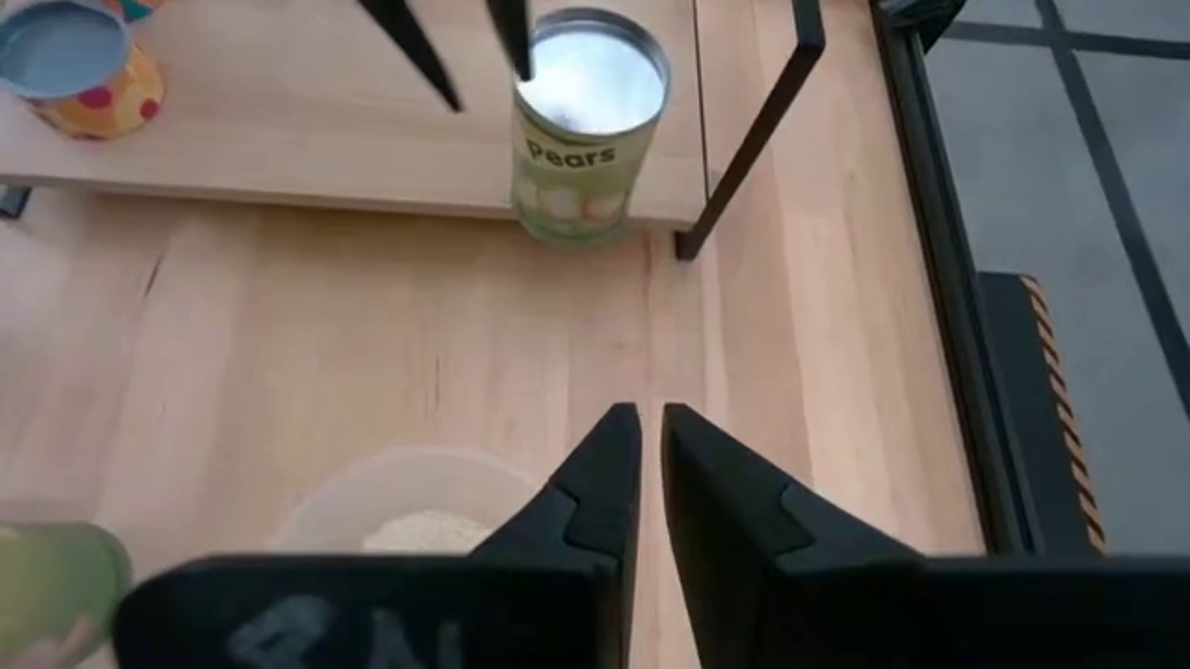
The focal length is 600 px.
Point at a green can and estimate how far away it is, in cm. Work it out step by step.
Pixel: (592, 99)
Edge pixels: (515, 105), (647, 149)
Apparent size = √((647 − 515)² + (149 − 105)²) = 139 px
Real size ≈ 6.0 cm
Depth = focal length × real size ÷ apparent size = 600 × 6.0 ÷ 139 = 25.9 cm
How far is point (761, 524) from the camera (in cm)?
6.4
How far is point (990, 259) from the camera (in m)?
1.540
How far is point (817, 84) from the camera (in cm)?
45.1
